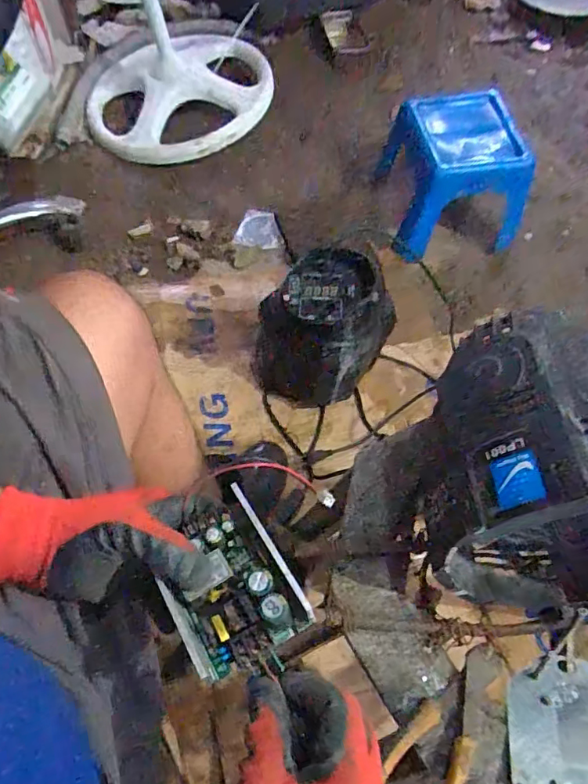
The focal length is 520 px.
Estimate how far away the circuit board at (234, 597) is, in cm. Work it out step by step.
Edge pixels: (186, 518), (282, 671)
True size: about 12.3 cm
Size in pixels = sqrt((282 - 186)^2 + (671 - 518)^2) = 181 px
Depth = focal length * true size / size in pixels = 520 * 12.3 / 181 = 35.3 cm
